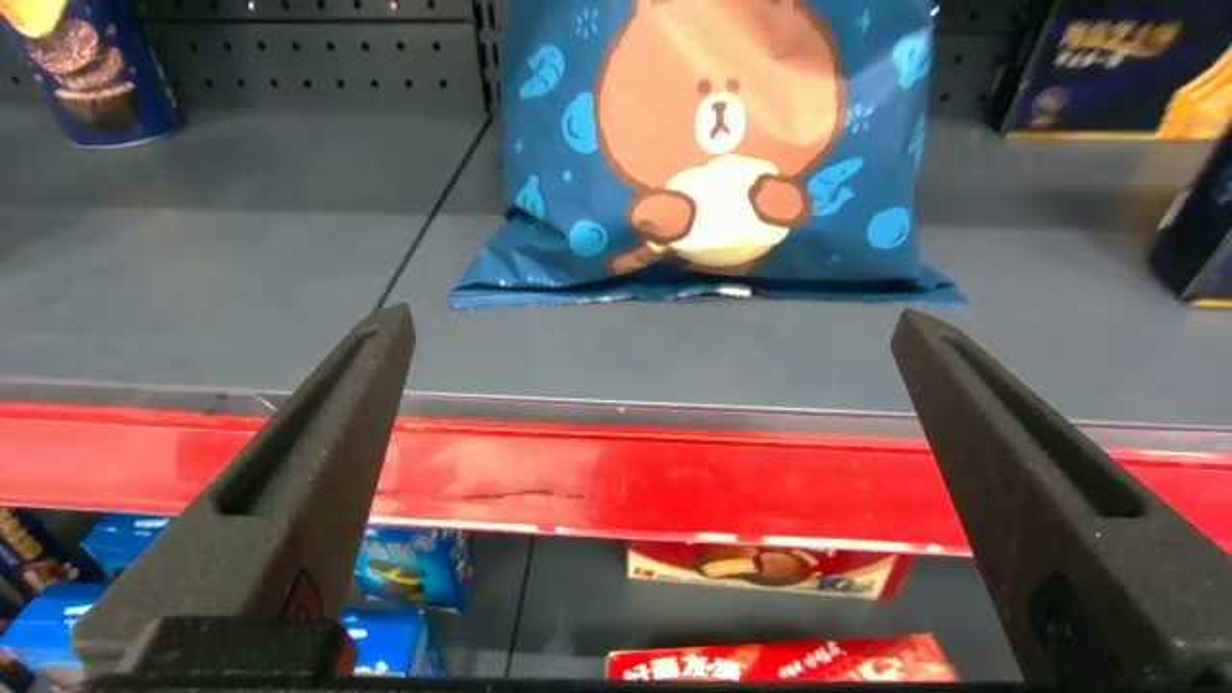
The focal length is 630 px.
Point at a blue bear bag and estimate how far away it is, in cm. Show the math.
Location: (717, 126)
Edge pixels: (505, 153), (923, 148)
Span in pixels = √((923 - 505)² + (153 - 148)²) = 418 px
Physical span ≈ 15.3 cm
Distance = focal length · physical span / span in pixels = 630 · 15.3 / 418 = 23.1 cm
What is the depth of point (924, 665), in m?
0.425
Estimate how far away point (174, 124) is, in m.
0.424
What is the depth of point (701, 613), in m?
0.566
